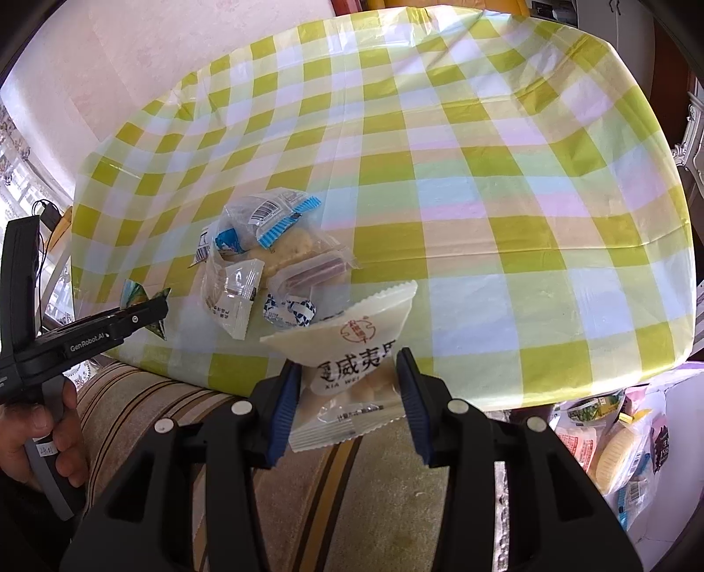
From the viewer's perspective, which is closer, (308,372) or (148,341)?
(308,372)

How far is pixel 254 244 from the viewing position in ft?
0.694

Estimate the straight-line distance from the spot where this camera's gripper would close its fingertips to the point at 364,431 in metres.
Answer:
0.034

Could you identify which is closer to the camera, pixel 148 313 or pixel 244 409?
pixel 244 409

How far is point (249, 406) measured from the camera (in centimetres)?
7.6

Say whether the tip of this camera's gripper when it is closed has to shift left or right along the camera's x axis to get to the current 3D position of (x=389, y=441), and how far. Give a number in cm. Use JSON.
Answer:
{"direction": "right", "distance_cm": 2.0}

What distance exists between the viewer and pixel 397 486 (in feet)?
0.344

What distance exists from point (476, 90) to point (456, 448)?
42.5 cm

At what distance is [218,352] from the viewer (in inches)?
7.88

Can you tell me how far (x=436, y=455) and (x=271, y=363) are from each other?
146mm

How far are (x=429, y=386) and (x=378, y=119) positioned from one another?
14.07 inches

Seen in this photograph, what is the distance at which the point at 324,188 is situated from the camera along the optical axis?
0.266 meters

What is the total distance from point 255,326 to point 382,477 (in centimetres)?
14.5

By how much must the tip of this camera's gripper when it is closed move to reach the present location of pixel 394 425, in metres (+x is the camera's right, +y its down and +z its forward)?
(0.024, 0.042, 0.013)

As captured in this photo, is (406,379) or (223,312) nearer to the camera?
(406,379)

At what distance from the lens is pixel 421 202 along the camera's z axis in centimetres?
22.5

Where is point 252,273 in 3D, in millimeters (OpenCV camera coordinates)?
(-69, -12, 183)

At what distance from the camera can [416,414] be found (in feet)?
0.273

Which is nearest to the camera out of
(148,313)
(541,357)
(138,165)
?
(541,357)

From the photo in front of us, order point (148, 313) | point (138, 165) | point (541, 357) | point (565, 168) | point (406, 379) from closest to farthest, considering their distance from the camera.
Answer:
point (406, 379), point (541, 357), point (148, 313), point (565, 168), point (138, 165)

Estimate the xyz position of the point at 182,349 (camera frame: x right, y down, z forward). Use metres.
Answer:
(-0.155, 0.055, 0.212)

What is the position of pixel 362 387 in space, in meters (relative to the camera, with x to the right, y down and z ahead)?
(0.005, 0.041, 0.109)

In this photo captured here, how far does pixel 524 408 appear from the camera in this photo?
0.140 m

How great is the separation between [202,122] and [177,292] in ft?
1.488

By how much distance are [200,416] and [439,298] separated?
18.5 centimetres

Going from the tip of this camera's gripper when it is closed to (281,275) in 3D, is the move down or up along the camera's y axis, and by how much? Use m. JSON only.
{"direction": "up", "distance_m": 0.047}

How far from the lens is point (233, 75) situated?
41.8cm
